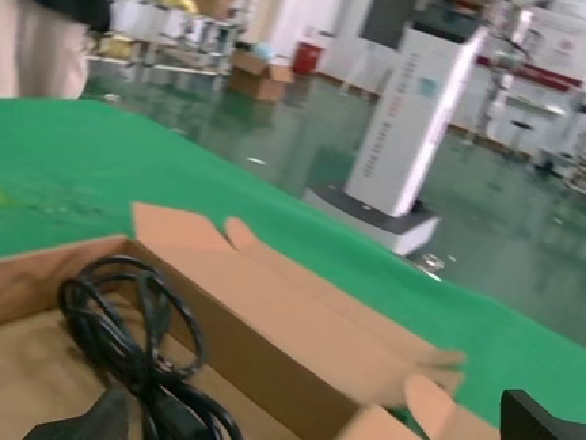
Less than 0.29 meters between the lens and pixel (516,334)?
no
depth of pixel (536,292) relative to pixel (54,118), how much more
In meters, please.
With pixel (54,118) set to zero depth, pixel (536,292) sits at 2.32 meters.
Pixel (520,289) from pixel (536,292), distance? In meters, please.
The distance separating pixel (520,289) and pixel (536,292) is roughly 0.12 meters.
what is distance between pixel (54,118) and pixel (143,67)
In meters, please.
The straight-line distance between pixel (54,118) and pixel (143,67) is 4.44 meters.
